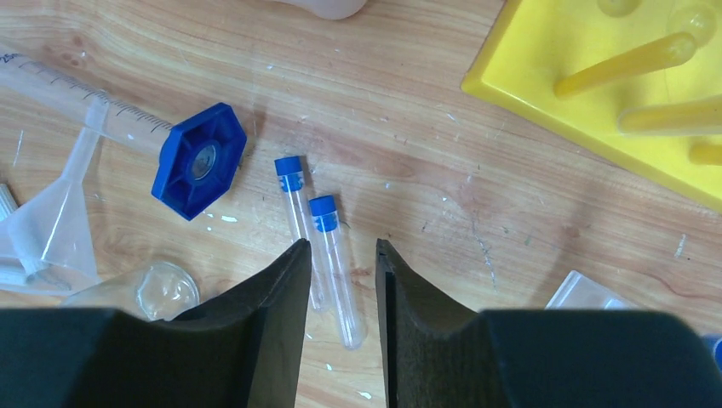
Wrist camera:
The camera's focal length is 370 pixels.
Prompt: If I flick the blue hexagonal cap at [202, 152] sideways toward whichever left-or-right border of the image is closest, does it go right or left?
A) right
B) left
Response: B

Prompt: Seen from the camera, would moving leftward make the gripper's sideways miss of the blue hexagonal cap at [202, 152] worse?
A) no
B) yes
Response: A

